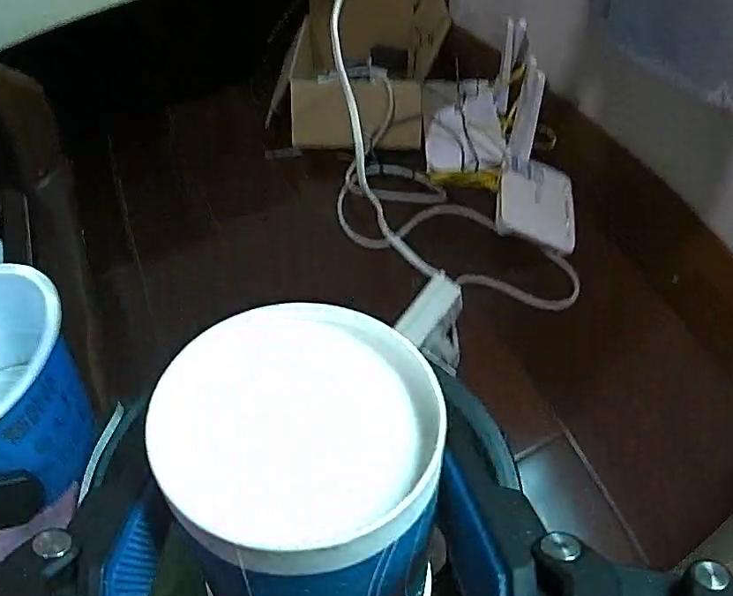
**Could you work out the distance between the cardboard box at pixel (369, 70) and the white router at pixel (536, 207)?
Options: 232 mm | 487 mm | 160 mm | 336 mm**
336 mm

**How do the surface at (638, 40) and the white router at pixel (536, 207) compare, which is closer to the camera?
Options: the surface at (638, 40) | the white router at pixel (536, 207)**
the surface at (638, 40)

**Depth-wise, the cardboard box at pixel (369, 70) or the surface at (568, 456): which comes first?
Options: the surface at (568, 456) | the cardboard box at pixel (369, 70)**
the surface at (568, 456)

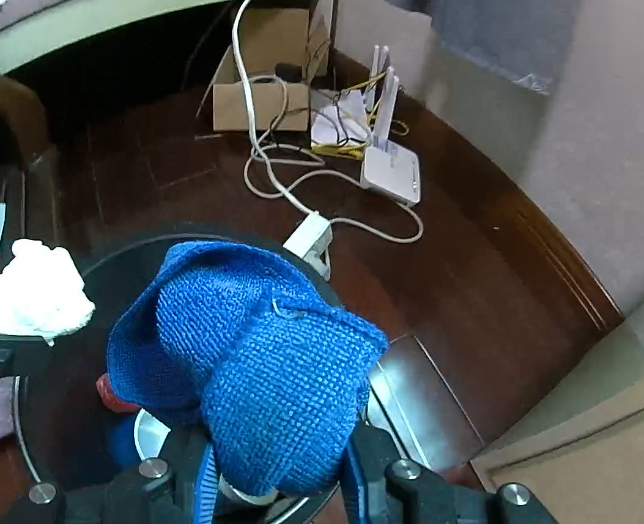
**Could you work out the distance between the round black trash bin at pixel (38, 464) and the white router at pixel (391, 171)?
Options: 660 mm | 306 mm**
660 mm

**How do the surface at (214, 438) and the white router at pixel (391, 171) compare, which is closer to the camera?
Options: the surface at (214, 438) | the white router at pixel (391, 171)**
the surface at (214, 438)

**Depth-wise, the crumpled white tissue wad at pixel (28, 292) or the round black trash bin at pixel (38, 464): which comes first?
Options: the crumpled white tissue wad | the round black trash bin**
the crumpled white tissue wad

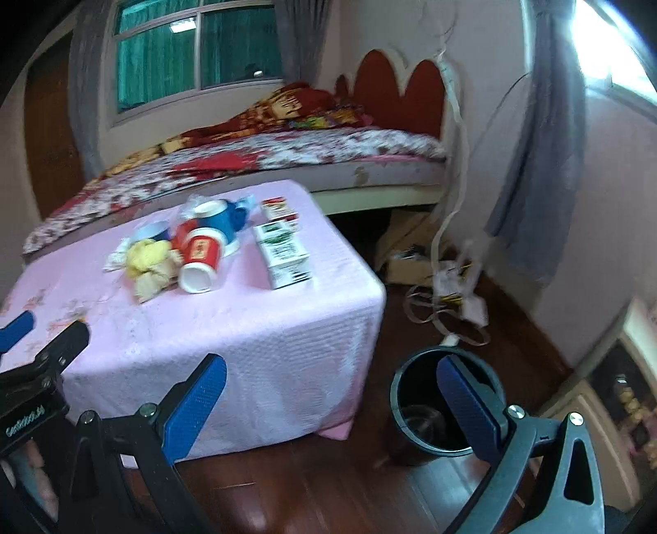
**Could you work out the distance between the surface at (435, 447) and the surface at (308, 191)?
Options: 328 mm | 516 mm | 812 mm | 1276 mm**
812 mm

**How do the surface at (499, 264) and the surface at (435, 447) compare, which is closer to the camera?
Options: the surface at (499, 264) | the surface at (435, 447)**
the surface at (435, 447)

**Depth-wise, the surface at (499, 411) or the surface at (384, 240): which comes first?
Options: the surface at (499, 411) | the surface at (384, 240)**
the surface at (499, 411)

